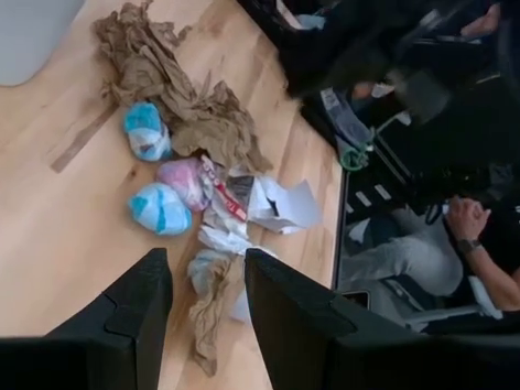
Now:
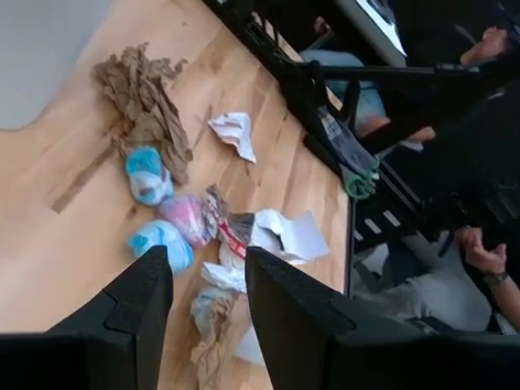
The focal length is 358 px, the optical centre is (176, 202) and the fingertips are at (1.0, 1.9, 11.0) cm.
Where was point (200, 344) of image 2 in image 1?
[198, 302]
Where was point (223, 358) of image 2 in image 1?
[219, 317]
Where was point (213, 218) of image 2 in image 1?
[208, 179]
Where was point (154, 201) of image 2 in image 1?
[154, 157]
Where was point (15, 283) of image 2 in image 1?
[16, 242]
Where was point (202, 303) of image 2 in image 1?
[199, 265]
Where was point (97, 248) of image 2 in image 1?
[96, 209]
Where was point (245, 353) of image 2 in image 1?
[239, 313]
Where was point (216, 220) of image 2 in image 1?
[211, 181]
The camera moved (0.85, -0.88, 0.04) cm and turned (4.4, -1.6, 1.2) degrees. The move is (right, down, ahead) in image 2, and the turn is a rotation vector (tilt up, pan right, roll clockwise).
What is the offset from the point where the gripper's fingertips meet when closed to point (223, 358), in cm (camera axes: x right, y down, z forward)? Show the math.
Match in image 1: (219, 317)
Lens distortion: small
Corrected for the turn = (219, 317) rotated by (-4.4, 1.6, -1.2) degrees = (233, 348)
Shift in x = 233 − 223 = 10 px
Pixels from centre = 233 − 176 = 57 px
Depth = (focal length × move right − pixels from centre × move ahead) ÷ shift = (358 × 0.85 − 57 × 0.04) ÷ 10 = (304.3 − 2.28) ÷ 10 = 302.02 ÷ 10 = 30.2 cm
Right of the camera = (x − centre x) × depth ÷ focal length = (223 − 176) × 30.2 ÷ 358 = 4.0 cm
Down from the camera = (y − centre y) × depth ÷ focal length = (358 − 202) × 30.2 ÷ 358 = 13.2 cm
From the fingertips = (right, down, depth) − fingertips = (4.0, 13.2, 30.2) − (1.0, 1.9, 11.0) = (3.0, 11.3, 19.2) cm
Between the fingers? no
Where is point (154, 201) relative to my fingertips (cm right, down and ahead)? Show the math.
Match in image 1: (154, 157)
Lens distortion: small, but the point shifts too little to triangulate reliably
Depth by eye ≈ 34.4 cm
Right of the camera = (x − centre x) × depth ÷ focal length = (154 − 176) × 34.4 ÷ 358 = -2.1 cm
Down from the camera = (y − centre y) × depth ÷ focal length = (201 − 202) × 34.4 ÷ 358 = -0.1 cm
From the fingertips = (right, down, depth) − fingertips = (-2.1, -0.1, 34.4) − (1.0, 1.9, 11.0) = (-3.1, -2.0, 23.4) cm
Between the fingers? no
